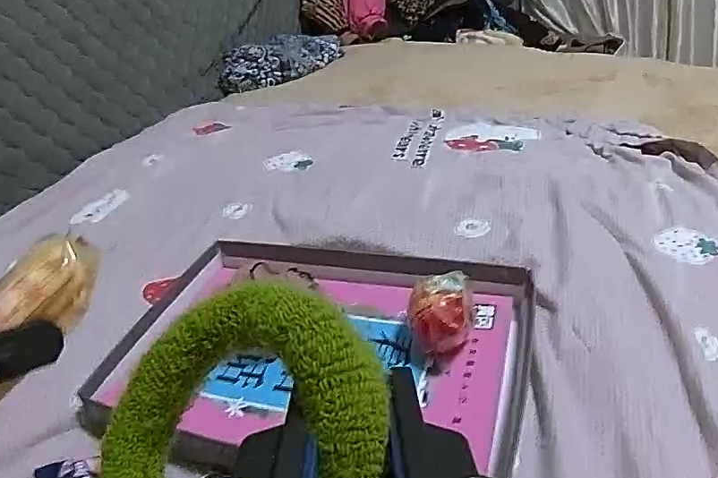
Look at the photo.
If the robot picked up the tray @ (515, 406) and carried it to the bread, would that object end up farther from the camera or closer to it than where it started?

closer

Based on the photo, is the red wrapped candy too wide to grip with fingers that open to 100 millimeters? (Y/N)

N

Taking the bread as the reference point, is the tray @ (515, 406) to the right or to the left in the picture?

right

Left or right: which way does the bread travel to reach the red wrapped candy in this shot?

right

